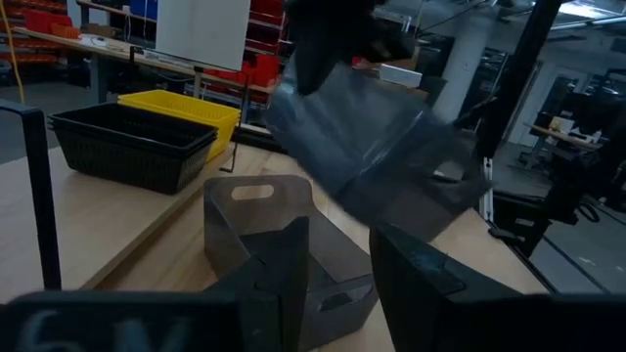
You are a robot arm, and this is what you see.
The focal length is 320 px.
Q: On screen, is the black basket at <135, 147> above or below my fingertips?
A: The black basket at <135, 147> appears above the fingertips in the frame.
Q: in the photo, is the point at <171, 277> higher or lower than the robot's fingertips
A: In the photo, the point at <171, 277> appears lower than the robot's fingertips.
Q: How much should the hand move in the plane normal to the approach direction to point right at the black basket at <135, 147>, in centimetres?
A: Move 21 centimetres to the left and 3 centimetres down.
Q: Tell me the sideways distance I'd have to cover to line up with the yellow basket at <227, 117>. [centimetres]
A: From here, 15 centimetres to the left.
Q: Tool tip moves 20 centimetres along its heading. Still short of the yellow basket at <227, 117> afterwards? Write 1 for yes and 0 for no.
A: 1
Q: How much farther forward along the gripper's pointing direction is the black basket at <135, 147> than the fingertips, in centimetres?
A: 24 centimetres in the pointing direction.
